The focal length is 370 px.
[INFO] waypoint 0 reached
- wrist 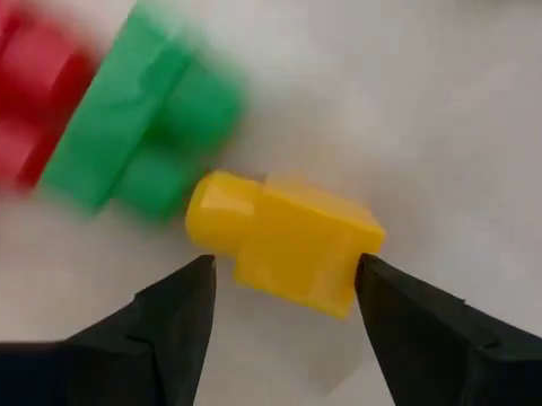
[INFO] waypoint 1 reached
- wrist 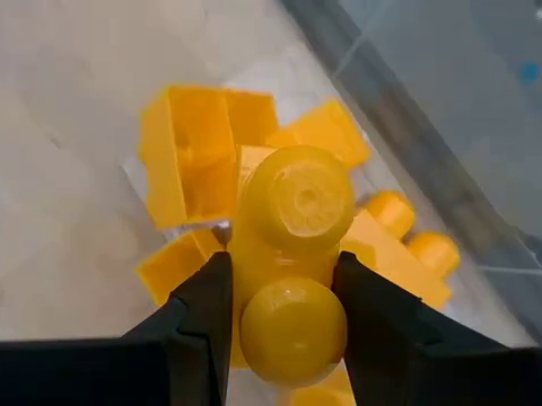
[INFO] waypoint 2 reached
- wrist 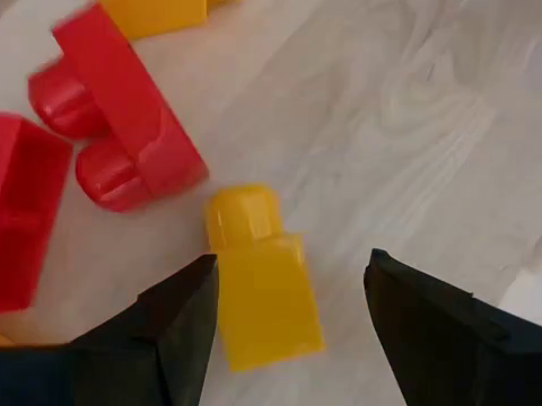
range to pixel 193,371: 7.6 cm
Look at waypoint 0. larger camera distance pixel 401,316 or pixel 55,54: Pixel 55,54
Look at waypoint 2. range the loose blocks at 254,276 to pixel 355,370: 6.8 cm
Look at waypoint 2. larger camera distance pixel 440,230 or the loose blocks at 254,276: Pixel 440,230
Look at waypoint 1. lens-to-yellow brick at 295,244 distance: 8.7 cm
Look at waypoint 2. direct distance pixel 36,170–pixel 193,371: 9.1 cm
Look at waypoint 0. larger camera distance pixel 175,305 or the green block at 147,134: The green block at 147,134
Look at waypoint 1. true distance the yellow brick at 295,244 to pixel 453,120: 18.2 cm
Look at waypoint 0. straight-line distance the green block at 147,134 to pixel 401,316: 8.4 cm
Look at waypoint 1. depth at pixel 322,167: 8.8 cm
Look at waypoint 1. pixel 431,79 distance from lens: 22.6 cm
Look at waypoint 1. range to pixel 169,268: 16.3 cm
